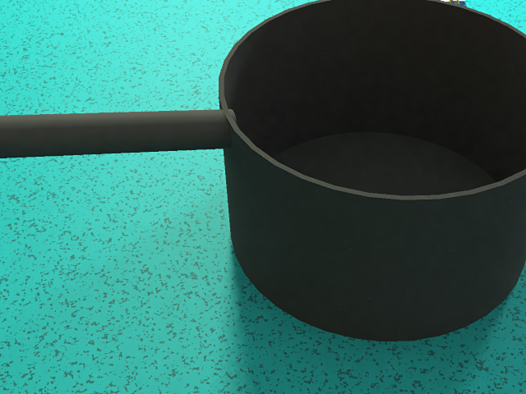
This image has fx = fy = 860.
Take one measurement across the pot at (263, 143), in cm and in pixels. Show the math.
Physical span ≈ 17.1 cm
Edge pixels: (263, 20), (263, 295)
Span in pixels = 295 - 20 = 275 px
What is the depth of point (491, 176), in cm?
59.5
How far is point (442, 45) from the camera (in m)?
0.572
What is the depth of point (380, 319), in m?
0.483
